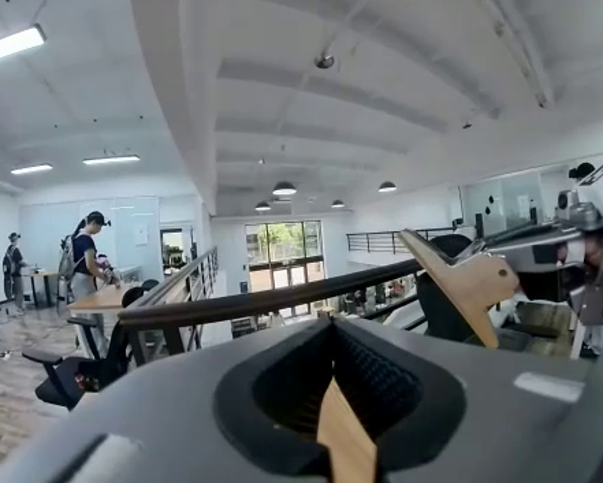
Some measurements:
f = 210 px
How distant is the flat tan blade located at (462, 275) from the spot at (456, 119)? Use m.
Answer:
6.63
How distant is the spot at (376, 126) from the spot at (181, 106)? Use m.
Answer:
5.12
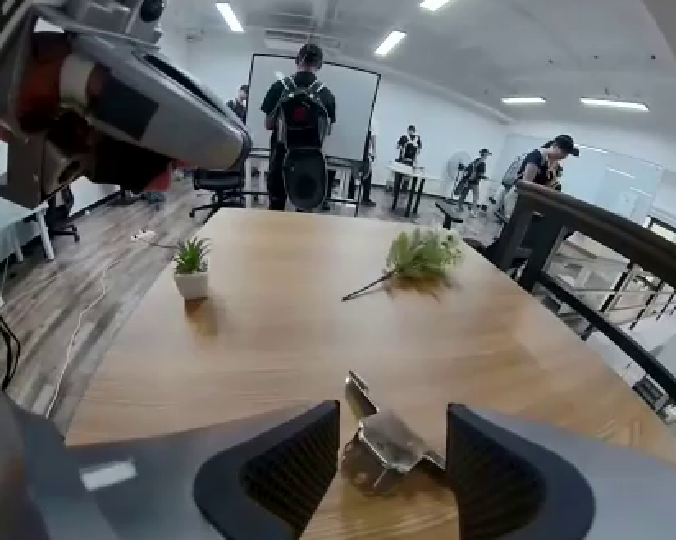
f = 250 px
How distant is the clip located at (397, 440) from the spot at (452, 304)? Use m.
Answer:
0.32
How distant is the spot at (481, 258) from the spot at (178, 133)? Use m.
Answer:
0.78
